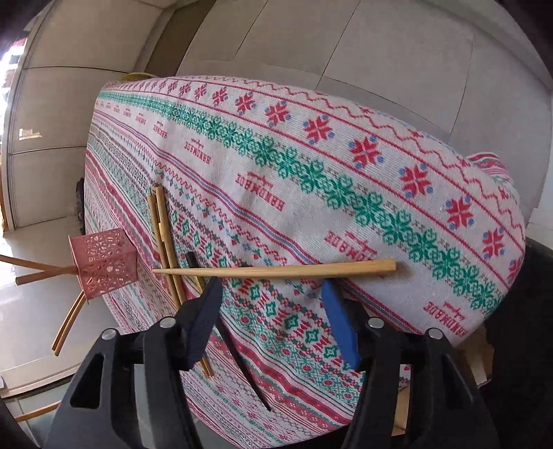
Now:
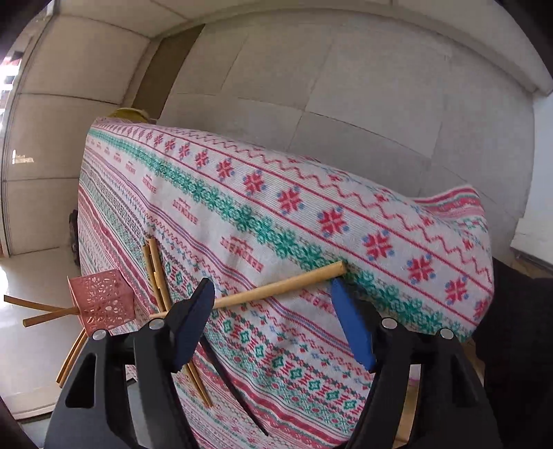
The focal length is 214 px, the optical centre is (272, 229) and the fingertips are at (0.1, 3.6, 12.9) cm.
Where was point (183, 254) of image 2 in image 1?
[192, 199]
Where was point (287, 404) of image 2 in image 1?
[297, 374]
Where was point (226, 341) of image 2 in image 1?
[233, 297]
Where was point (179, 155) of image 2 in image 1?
[195, 96]
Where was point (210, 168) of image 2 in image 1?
[229, 104]
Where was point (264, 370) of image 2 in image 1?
[275, 332]
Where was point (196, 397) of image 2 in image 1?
[197, 365]
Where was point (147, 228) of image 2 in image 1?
[155, 176]
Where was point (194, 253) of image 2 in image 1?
[204, 196]
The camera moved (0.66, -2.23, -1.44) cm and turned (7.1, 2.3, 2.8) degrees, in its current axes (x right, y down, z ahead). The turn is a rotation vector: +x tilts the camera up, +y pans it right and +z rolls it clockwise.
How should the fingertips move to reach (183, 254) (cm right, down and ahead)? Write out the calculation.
Same point in image 1: (192, 199)
Lens distortion: too large to triangulate
Estimated depth ≈ 17.2 cm
Right of the camera ≈ -7.7 cm
Down from the camera ≈ 2.2 cm
From the fingertips = (right, down, depth) − fingertips = (-7.7, 2.2, 17.2) − (0.1, 3.6, 12.9) = (-7.8, -1.4, 4.3) cm
Between the fingers? no
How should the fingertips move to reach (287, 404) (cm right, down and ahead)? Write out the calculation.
Same point in image 1: (297, 374)
Lens distortion: too large to triangulate
Estimated depth ≈ 13.5 cm
Right of the camera ≈ 1.3 cm
Down from the camera ≈ 14.8 cm
From the fingertips = (right, down, depth) − fingertips = (1.3, 14.8, 13.5) − (0.1, 3.6, 12.9) = (1.2, 11.2, 0.6) cm
Between the fingers? no
